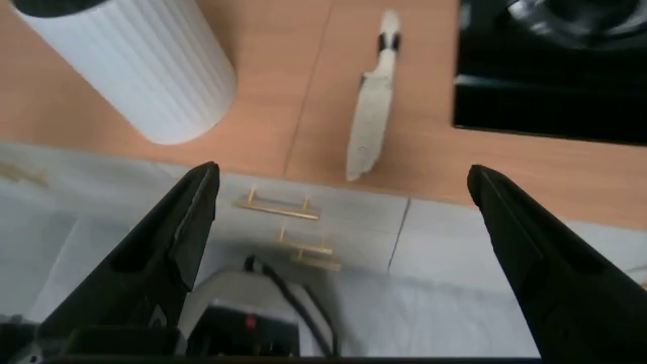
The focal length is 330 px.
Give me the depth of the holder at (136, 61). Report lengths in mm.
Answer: Roughly 322 mm from the viewpoint.
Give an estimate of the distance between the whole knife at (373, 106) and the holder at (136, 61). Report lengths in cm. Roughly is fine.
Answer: I get 27 cm.
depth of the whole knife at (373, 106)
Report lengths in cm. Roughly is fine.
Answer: Approximately 43 cm.
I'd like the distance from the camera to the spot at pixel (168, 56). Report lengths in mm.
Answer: Maybe 342 mm.
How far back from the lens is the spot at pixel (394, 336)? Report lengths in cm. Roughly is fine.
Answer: It's 107 cm away.
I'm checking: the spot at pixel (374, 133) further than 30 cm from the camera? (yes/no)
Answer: Yes
